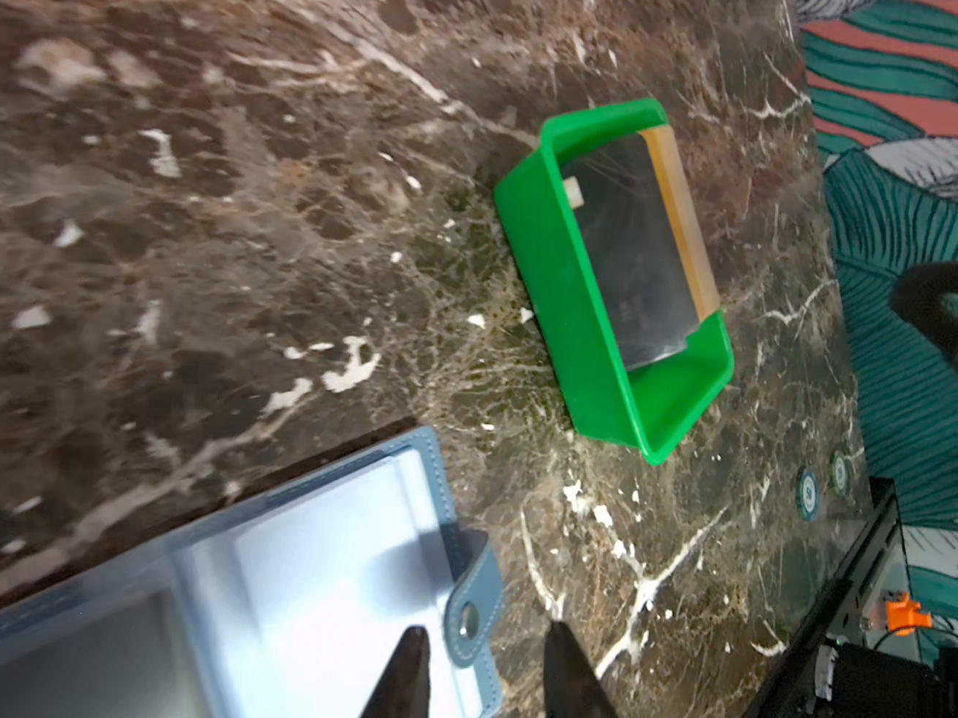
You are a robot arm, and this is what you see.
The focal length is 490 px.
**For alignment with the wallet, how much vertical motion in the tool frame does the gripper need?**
down: 1.2 inches

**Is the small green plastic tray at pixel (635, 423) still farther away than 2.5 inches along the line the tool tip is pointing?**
yes

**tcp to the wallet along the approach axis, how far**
0.5 inches

